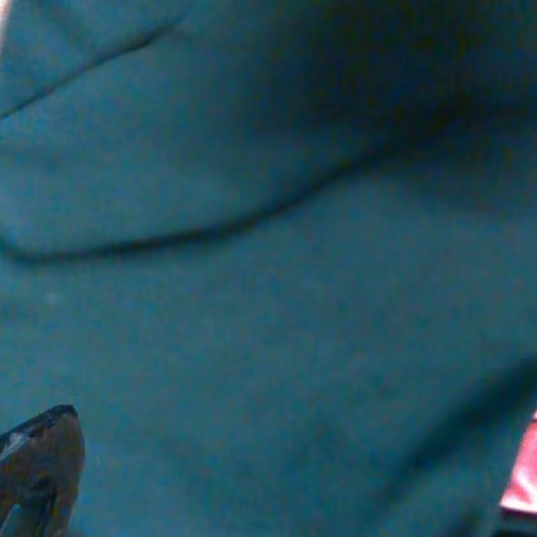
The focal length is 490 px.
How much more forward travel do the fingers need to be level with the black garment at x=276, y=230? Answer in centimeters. Approx. 14.4 cm.
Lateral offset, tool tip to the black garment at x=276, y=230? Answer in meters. Left by 0.020 m.
